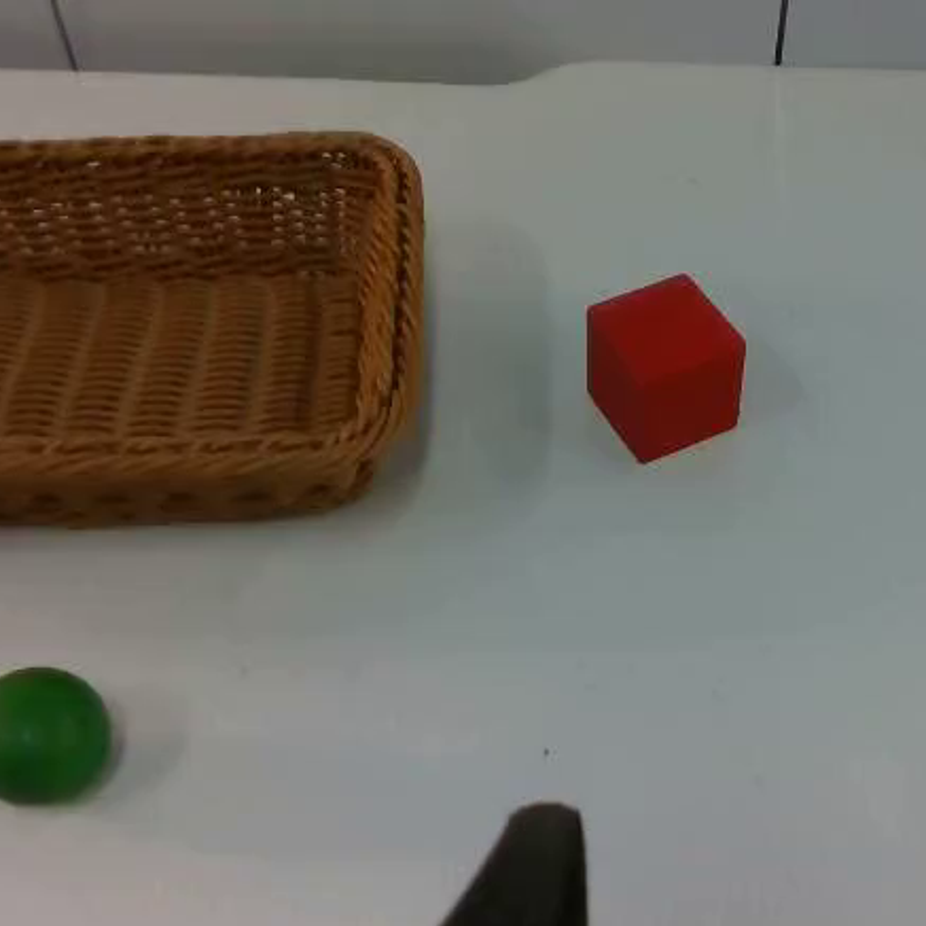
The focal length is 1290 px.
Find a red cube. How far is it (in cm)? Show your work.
Pixel: (666, 365)
Endpoints: (640, 289), (693, 444)
Span in pixels = sqrt((693 - 640)^2 + (444 - 289)^2) = 164 px
True span ≈ 6.5 cm
Depth = focal length * true span / span in pixels = 1290 * 6.5 / 164 = 51.1 cm
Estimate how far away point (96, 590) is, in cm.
47.4
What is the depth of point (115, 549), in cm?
48.7
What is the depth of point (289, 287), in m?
0.573
